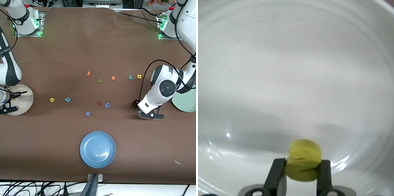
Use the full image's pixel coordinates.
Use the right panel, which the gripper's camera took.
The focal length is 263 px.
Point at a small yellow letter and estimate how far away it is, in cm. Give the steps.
Position in the image: (304, 160)
Endpoints: (298, 181), (309, 140)
Size in the image = sqrt((309 - 298)**2 + (181 - 140)**2) = 42 px
Actual size ~ 2.4 cm
Depth = focal length * actual size / size in the image = 263 * 2.4 / 42 = 15.0 cm
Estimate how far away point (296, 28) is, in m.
0.15
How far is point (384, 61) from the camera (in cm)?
16.5
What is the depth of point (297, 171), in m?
0.15
